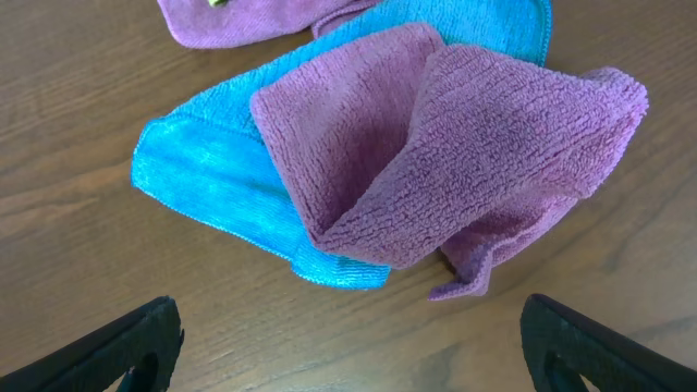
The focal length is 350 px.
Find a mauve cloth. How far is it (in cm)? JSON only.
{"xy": [443, 151], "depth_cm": 14.9}
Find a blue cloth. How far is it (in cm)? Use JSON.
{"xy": [204, 170], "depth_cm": 24.1}
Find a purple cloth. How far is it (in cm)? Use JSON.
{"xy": [245, 22], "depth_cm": 24.8}
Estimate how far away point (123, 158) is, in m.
0.26
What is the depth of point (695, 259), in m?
0.21
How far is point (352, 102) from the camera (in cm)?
19.6
